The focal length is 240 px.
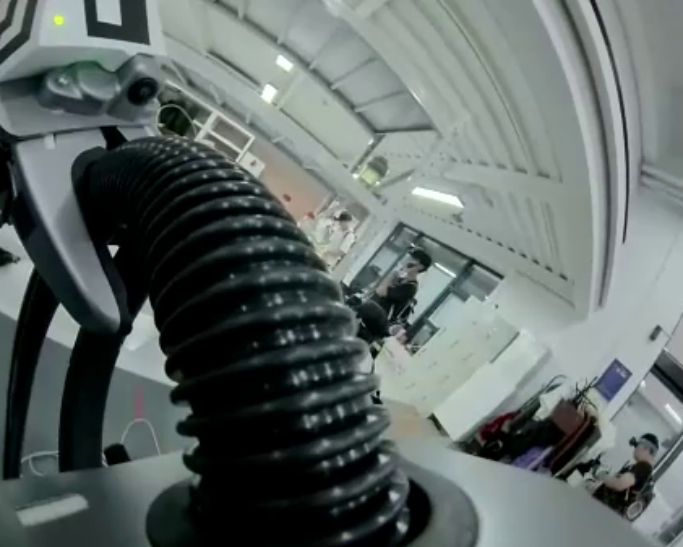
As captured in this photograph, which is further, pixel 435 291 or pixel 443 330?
pixel 435 291

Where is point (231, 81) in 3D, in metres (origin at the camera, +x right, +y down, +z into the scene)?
(-0.309, -0.581, 0.606)

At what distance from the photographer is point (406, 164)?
3.797 meters

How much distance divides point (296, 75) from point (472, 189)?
311.6 centimetres

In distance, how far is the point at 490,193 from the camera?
9.915 ft

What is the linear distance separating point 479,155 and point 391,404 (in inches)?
122.96

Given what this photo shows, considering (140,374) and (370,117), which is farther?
(370,117)

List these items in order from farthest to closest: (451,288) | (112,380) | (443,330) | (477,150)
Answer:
(451,288) > (443,330) > (477,150) > (112,380)

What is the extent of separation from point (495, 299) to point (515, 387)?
5.151 feet

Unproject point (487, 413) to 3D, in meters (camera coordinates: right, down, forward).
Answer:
(1.880, 1.686, 2.598)

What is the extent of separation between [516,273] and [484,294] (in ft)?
2.622

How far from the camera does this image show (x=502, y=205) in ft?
9.954

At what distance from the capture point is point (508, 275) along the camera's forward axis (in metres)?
3.850

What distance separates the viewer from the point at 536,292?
335.3cm

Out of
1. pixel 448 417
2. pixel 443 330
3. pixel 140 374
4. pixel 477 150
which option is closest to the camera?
pixel 140 374

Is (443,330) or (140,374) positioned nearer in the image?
(140,374)

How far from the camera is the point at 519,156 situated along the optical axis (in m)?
2.064

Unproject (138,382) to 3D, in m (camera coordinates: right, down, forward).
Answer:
(-0.884, 0.458, 0.804)

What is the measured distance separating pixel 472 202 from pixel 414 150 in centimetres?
117.0

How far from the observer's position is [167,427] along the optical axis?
0.741 metres

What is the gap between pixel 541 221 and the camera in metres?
2.613

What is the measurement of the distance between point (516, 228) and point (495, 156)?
53.14 inches

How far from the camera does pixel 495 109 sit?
1.803m
